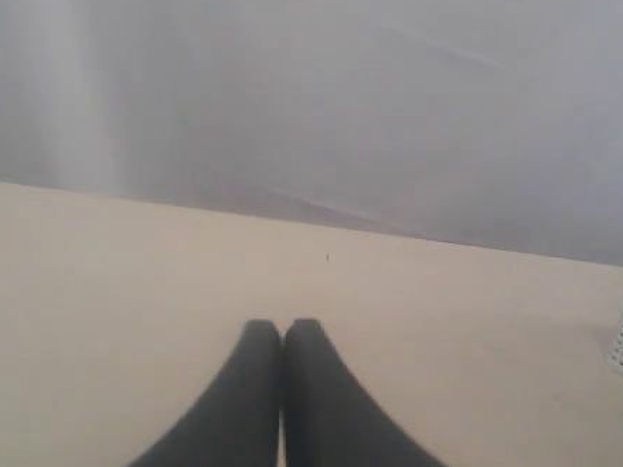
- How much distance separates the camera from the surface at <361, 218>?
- 98.8cm
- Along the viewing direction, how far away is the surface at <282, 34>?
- 83.1cm
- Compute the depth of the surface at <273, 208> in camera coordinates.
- 95.0cm
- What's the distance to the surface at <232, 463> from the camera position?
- 7.1cm
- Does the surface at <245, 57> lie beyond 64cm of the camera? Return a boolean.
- true
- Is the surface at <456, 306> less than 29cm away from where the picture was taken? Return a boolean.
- false
